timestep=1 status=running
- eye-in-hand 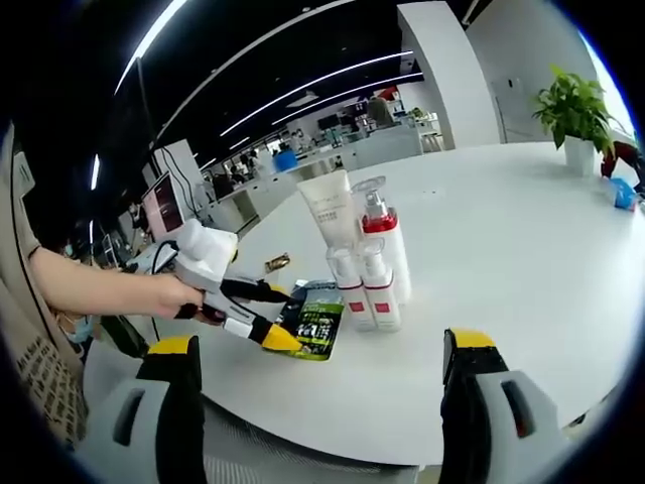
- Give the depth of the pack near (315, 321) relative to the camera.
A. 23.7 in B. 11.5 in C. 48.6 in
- B.
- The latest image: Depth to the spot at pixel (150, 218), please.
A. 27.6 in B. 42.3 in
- A.
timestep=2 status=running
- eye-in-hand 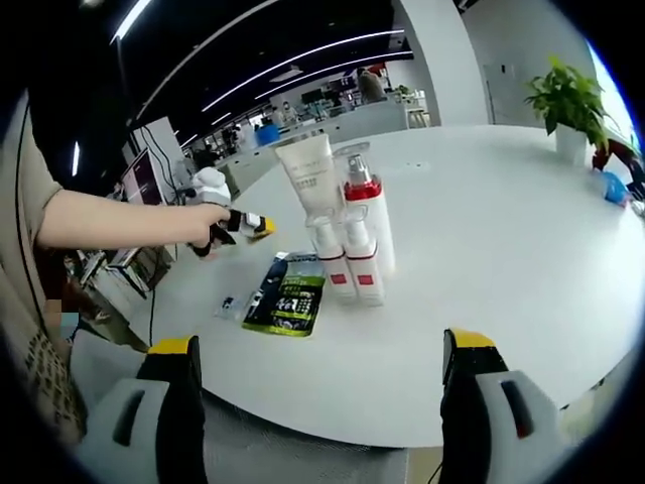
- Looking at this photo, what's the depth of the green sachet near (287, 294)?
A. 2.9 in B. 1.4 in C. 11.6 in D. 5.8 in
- C.
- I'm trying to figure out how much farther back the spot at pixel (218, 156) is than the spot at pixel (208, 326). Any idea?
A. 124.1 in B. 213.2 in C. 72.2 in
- A.
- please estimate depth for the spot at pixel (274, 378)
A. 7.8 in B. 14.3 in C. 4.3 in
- A.
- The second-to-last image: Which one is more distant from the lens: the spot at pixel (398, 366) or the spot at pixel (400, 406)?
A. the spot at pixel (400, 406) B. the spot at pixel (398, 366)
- B.
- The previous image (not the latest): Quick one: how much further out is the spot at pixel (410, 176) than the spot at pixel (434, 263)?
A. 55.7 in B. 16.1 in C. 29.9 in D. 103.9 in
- B.
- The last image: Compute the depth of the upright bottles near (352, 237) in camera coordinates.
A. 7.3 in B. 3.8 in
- A.
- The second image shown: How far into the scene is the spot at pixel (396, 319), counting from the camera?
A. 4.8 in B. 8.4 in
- B.
